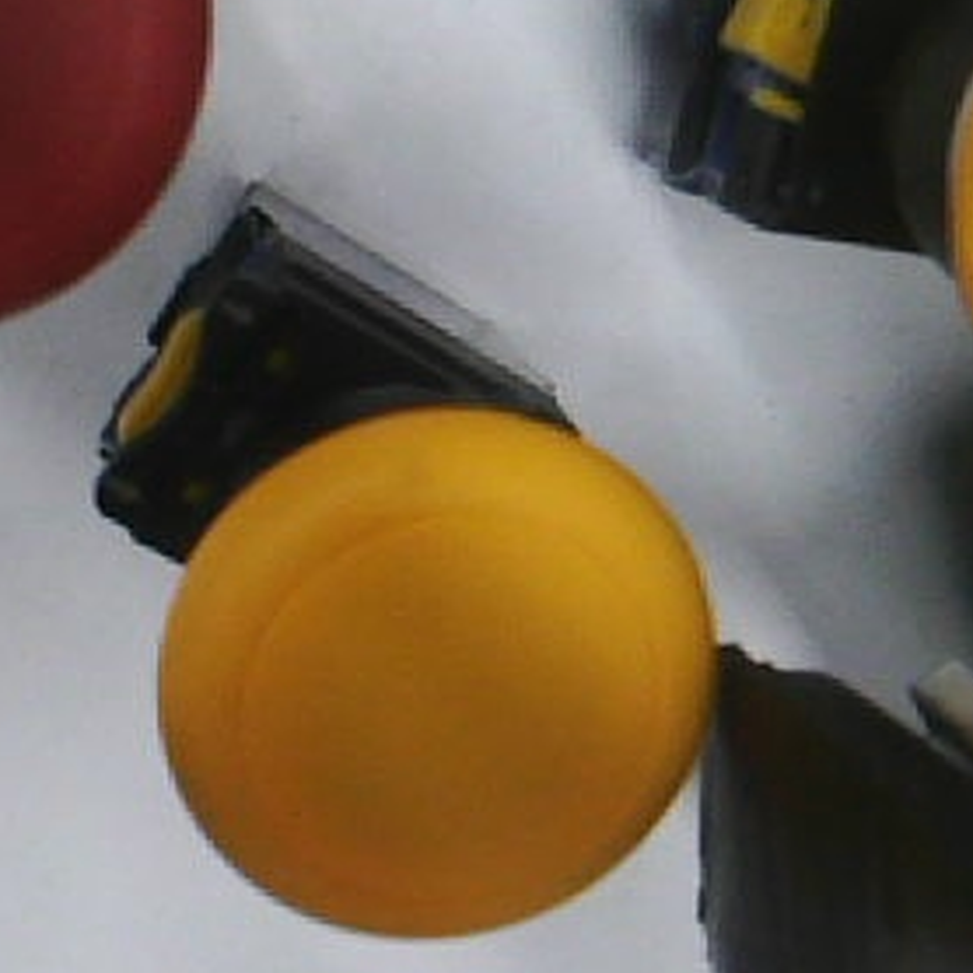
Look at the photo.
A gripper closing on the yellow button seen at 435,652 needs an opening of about 3.7 centimetres.
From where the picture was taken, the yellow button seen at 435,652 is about 11.4 centimetres away.
